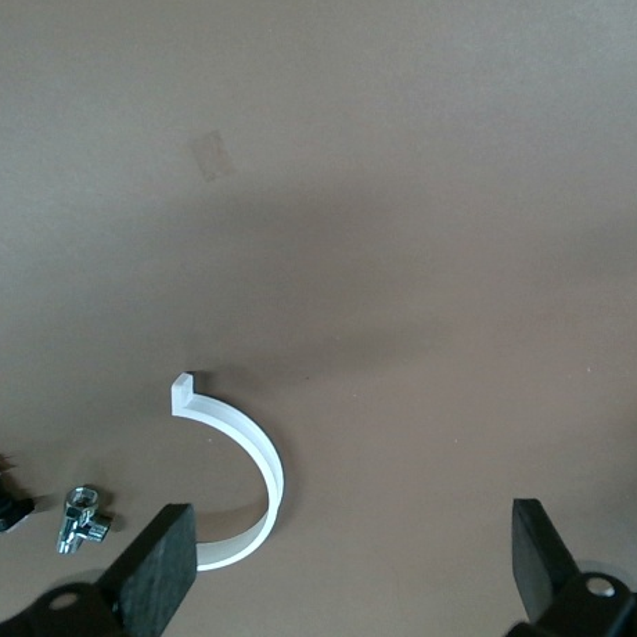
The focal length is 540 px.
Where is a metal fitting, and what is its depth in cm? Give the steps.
Pixel: (83, 517)
Edges: (63, 518), (109, 526)
Apparent size = √((109 - 63)² + (526 - 518)²) = 47 px
True size ≈ 3.7 cm
Distance = focal length · true size / apparent size = 540 · 3.7 / 47 = 42.5 cm
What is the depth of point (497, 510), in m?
0.45
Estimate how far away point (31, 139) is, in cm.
35.6
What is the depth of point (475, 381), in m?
0.41
